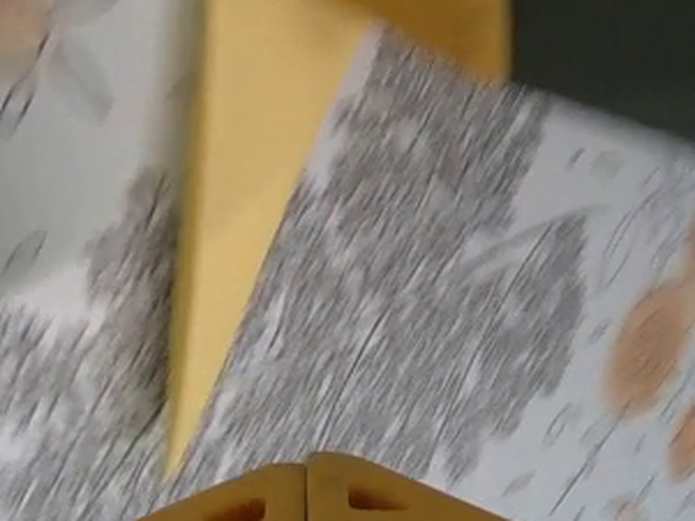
i need the depth for the surface at (518, 114)
Answer in m. Round it. Answer: 0.17 m
Of the surface at (666, 326) and the surface at (361, 363), which is a longer way from the camera? Answer: the surface at (666, 326)
Tell which is farther away: the surface at (506, 102) or the surface at (673, 220). Answer: the surface at (673, 220)
